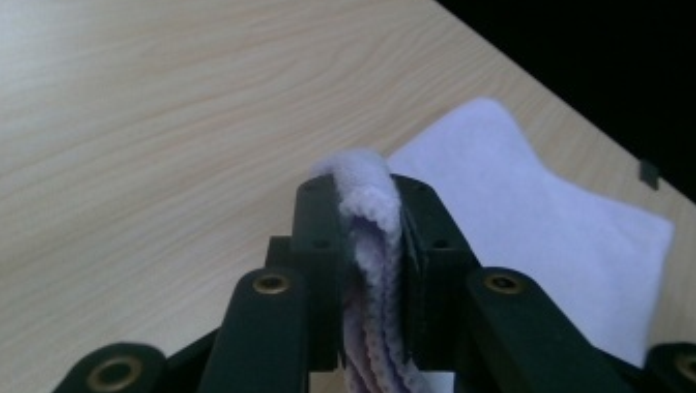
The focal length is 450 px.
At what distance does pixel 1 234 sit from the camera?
186mm

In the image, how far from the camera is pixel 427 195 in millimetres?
101

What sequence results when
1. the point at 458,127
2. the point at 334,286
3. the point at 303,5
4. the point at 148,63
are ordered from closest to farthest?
1. the point at 334,286
2. the point at 148,63
3. the point at 458,127
4. the point at 303,5

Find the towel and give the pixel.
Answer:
(554, 216)

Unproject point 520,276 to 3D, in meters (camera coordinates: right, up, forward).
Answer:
(0.028, -0.013, 0.075)

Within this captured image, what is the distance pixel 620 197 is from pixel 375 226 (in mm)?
422

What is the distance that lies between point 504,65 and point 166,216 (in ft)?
1.41

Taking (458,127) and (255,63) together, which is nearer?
(255,63)

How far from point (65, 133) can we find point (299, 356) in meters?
0.23

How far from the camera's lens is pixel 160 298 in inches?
7.89

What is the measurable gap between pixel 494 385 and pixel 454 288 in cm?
1.6

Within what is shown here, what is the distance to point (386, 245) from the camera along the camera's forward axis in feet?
0.31

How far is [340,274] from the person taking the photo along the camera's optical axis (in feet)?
0.26

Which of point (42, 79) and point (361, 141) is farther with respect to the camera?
point (361, 141)

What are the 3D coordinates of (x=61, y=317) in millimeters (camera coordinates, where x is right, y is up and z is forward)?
(-118, -50, 178)

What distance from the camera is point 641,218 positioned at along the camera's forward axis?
1.314ft

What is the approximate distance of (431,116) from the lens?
1.283 ft

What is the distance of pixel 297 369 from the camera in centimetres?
5.4
